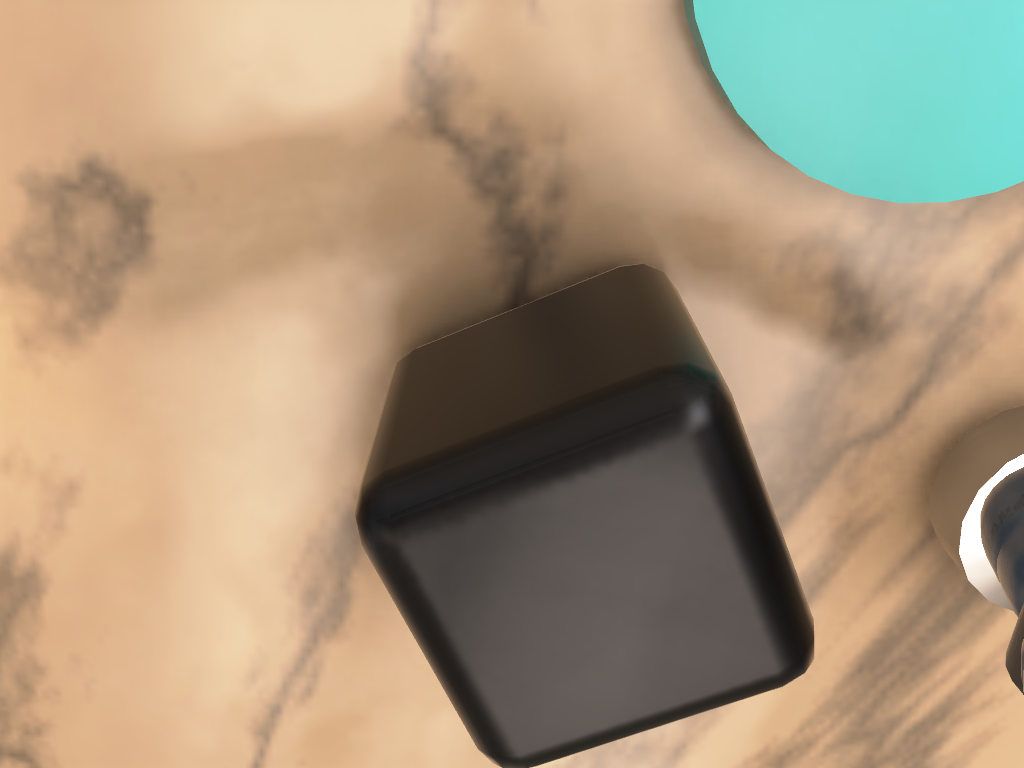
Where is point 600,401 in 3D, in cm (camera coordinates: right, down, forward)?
(1.0, 0.2, 11.3)

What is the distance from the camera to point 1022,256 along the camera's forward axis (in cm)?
15.9

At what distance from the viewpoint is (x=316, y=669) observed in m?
0.19

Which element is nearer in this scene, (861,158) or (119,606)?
(861,158)

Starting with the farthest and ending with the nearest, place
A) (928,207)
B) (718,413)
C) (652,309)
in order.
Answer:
(928,207) > (652,309) > (718,413)

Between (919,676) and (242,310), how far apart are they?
14.9 cm

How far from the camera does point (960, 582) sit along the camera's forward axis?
18.4cm

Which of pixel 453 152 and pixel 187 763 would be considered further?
pixel 187 763

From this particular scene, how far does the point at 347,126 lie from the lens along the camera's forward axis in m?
0.15

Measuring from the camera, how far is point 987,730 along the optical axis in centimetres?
19.9

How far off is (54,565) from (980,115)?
0.581 ft

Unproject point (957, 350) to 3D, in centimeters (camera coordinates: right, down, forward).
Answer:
(7.7, -0.6, 16.5)

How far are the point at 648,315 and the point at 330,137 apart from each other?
59 mm

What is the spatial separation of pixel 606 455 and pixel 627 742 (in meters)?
0.11

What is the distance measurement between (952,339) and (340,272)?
0.10 metres

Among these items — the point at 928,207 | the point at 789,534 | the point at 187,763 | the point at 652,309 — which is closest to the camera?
the point at 652,309

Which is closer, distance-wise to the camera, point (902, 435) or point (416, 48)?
point (416, 48)

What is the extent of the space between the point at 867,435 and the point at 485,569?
0.09 metres

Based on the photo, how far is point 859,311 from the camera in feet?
0.53

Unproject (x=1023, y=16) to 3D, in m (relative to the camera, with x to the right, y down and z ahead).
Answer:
(0.073, -0.052, 0.136)

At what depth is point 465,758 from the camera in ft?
0.66

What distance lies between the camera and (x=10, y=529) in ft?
0.59

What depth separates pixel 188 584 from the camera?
0.603ft
